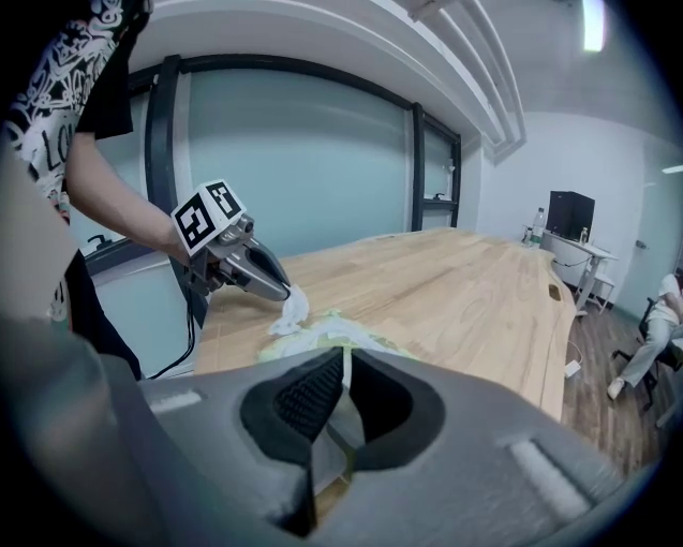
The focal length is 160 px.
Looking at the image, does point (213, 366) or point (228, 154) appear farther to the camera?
point (228, 154)

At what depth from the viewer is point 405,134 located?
107.3 centimetres

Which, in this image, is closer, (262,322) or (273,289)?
(273,289)

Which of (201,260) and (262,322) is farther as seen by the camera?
(262,322)

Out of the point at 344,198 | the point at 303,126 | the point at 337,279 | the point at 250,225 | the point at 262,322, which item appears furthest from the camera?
the point at 344,198

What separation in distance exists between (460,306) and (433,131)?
1947mm

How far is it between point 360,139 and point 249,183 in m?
0.78

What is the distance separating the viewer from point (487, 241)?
2.225 ft

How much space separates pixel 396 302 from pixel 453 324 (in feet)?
0.34

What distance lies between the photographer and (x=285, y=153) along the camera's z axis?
73.3cm

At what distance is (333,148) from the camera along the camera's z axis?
2.789 ft

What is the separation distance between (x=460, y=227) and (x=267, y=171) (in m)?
2.23

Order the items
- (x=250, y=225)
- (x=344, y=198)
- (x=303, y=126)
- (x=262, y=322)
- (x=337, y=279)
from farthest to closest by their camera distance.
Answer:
(x=344, y=198) > (x=303, y=126) > (x=337, y=279) > (x=262, y=322) > (x=250, y=225)

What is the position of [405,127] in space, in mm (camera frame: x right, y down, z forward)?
(550, -1260, 1045)

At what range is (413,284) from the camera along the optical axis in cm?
34.2

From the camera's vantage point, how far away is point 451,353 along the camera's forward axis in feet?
0.57

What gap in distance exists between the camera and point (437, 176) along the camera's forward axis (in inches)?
57.91

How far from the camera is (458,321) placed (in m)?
0.22

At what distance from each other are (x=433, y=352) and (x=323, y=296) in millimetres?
216

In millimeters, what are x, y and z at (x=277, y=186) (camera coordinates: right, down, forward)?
(-350, -471, 780)

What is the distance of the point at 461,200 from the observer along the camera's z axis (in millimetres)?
1667

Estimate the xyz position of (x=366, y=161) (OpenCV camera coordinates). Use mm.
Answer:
(170, -786, 992)

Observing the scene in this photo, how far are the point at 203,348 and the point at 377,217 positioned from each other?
4.151ft
